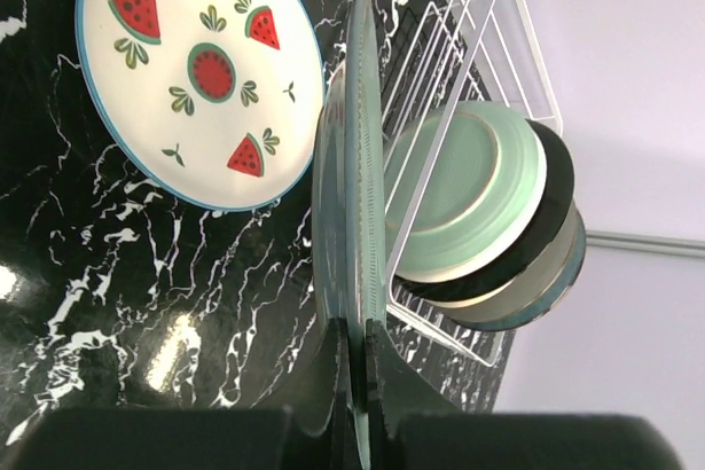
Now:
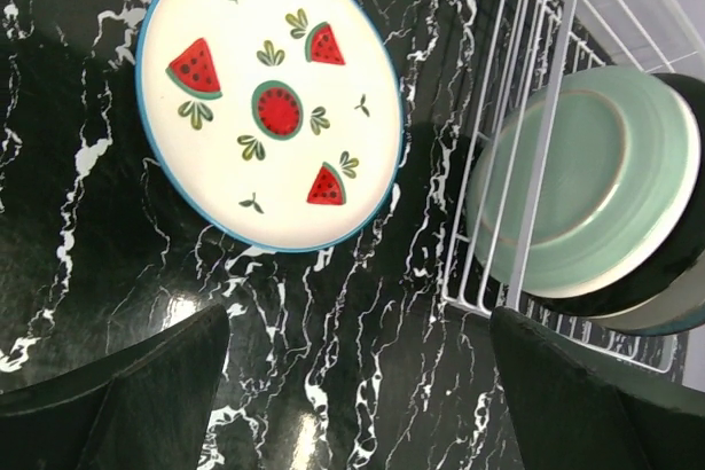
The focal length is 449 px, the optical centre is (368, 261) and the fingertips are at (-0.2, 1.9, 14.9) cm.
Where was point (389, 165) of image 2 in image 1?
[306, 149]
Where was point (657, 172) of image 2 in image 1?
[515, 189]
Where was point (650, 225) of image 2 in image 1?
[502, 231]
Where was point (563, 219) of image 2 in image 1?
[440, 214]
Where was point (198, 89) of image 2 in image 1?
[138, 30]
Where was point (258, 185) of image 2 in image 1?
[183, 138]
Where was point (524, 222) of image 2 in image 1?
[408, 211]
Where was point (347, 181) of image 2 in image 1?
[267, 156]
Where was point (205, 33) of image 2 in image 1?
out of view
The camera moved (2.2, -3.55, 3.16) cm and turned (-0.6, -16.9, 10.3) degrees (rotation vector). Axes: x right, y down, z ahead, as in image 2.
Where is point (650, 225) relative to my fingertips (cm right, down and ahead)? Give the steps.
Match in image 1: (502, 231)
Lens distortion: small
With the camera's turn undone = (502, 231) rotated by (0.6, 16.9, -10.3) degrees = (655, 181)
Shift in y = 181 − 225 = -44 px
Pixels from centre = 181 − 261 = -80 px
Depth = (focal length × move down − pixels from centre × move ahead) ÷ shift = (449 × (-3.55) − (-80) × 3.16) ÷ (-44) = (-1593.95 − (-252.8)) ÷ (-44) = -1341.15 ÷ (-44) = 30.5 cm
Right of the camera ≈ 19.4 cm
Down from the camera ≈ -2.5 cm
Offset = (right, down, depth) − fingertips = (19.4, -2.5, 30.5) − (-0.2, 1.9, 14.9) = (19.6, -4.4, 15.6) cm
Would the fingertips close on that exact spot? no
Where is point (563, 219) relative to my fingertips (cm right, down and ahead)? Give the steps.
Match in image 1: (440, 214)
Lens distortion: small
With the camera's turn undone = (440, 214) rotated by (0.6, 16.9, -10.3) degrees = (575, 179)
Shift in y = 179 − 219 = -40 px
Pixels from centre = 179 − 261 = -82 px
Depth = (focal length × move down − pixels from centre × move ahead) ÷ shift = (449 × (-3.55) − (-82) × 3.16) ÷ (-40) = (-1593.95 − (-259.12)) ÷ (-40) = -1334.83 ÷ (-40) = 33.4 cm
Right of the camera = (x − centre x) × depth ÷ focal length = (563 − 368) × 33.4 ÷ 449 = 14.5 cm
Down from the camera = (y − centre y) × depth ÷ focal length = (219 − 261) × 33.4 ÷ 449 = -3.1 cm
Offset = (right, down, depth) − fingertips = (14.5, -3.1, 33.4) − (-0.2, 1.9, 14.9) = (14.7, -5.0, 18.5) cm
Would the fingertips close on that exact spot? no
